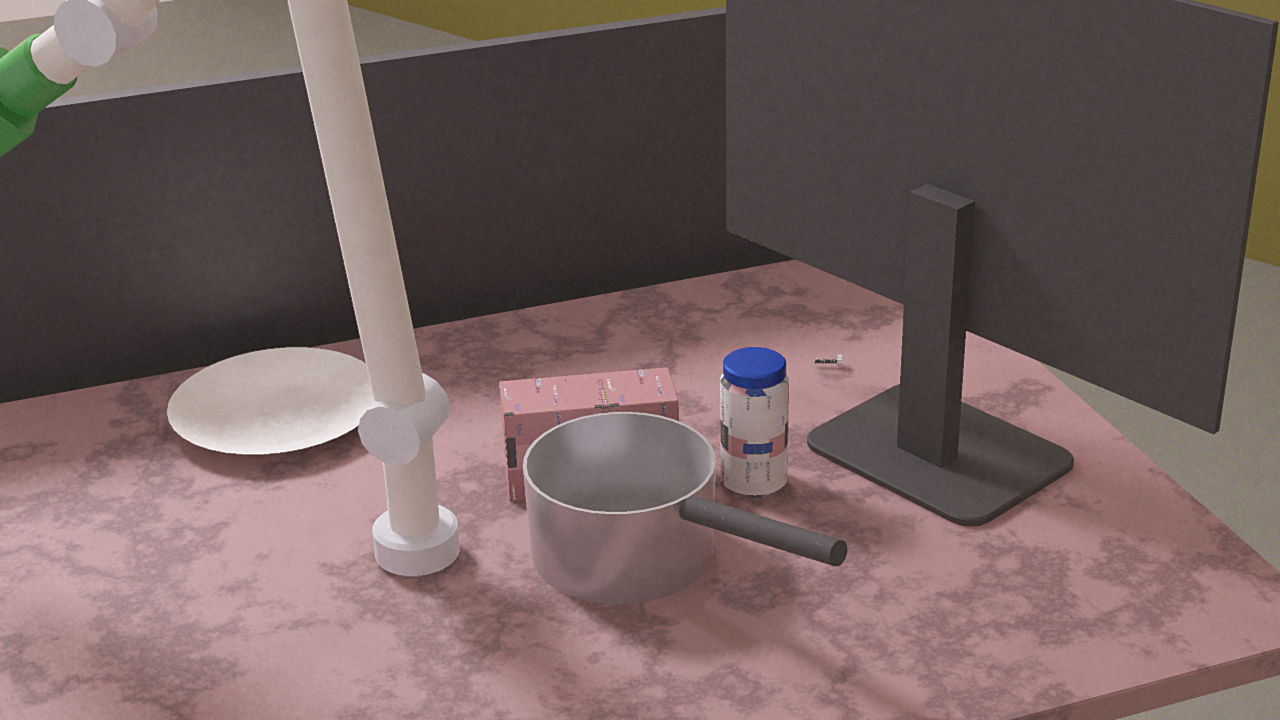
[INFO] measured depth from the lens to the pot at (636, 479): 5.8ft
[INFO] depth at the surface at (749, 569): 5.5ft
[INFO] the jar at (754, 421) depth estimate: 5.7ft
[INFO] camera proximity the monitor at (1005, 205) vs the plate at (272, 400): the monitor
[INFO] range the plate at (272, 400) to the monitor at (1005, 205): 2.6ft
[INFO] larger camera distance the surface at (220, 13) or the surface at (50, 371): the surface at (220, 13)
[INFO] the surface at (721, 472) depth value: 5.8ft
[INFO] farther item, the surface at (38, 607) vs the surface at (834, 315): the surface at (834, 315)
